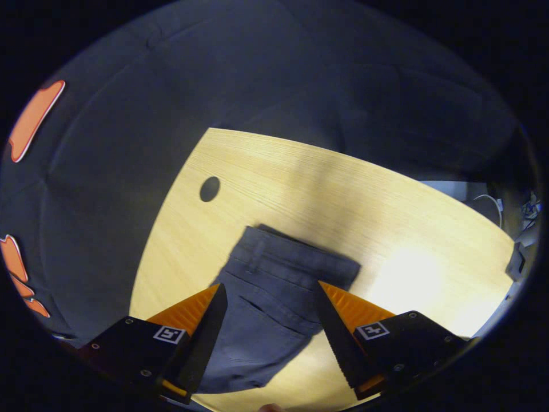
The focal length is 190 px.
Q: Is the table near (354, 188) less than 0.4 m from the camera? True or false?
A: true
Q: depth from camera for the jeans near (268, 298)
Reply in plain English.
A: Approximately 0.203 m.
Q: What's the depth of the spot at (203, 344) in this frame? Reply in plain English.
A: Depth: 0.064 m.
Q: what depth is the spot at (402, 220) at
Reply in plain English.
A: About 0.178 m from the camera.
